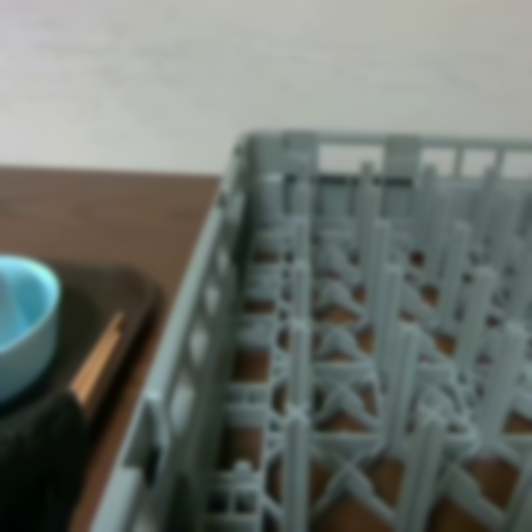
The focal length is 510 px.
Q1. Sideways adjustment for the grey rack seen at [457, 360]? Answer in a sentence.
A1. The TCP must translate sideways to align with the grey rack seen at [457, 360], by 3.3 inches right.

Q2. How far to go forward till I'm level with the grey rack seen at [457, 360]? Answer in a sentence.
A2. The remaining forward travel before the fingers are even with the grey rack seen at [457, 360] is 7.7 inches.

